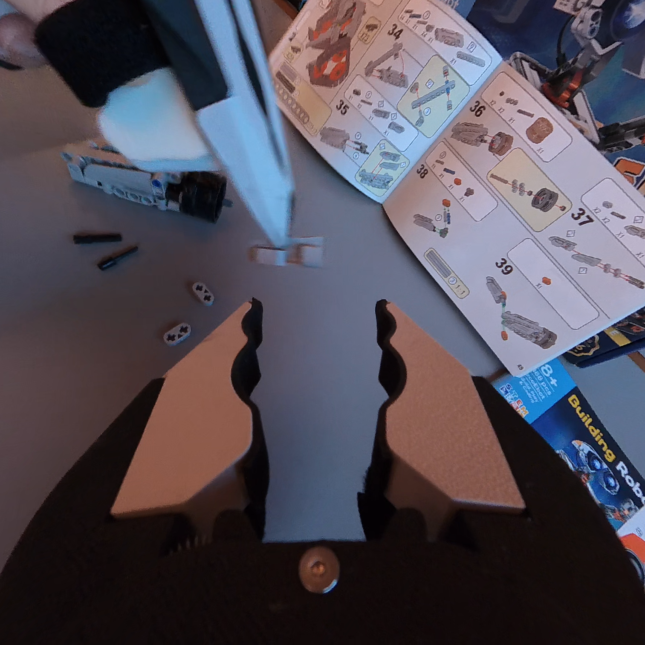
<question>Depth order question: does pixel (146, 255) come after pixel (59, 89) going away from the camera?</question>
<answer>no</answer>
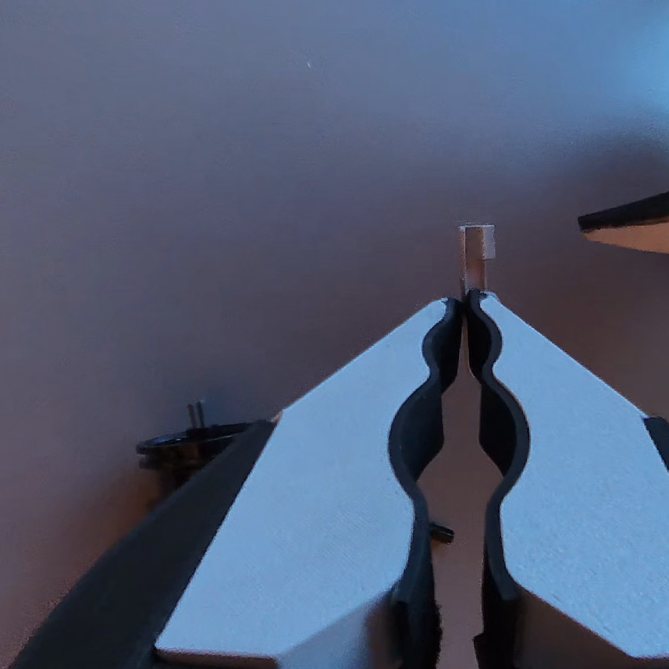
<question>Depth order question: does pixel (404, 561) come after pixel (173, 257) going away from the camera?</question>
<answer>no</answer>
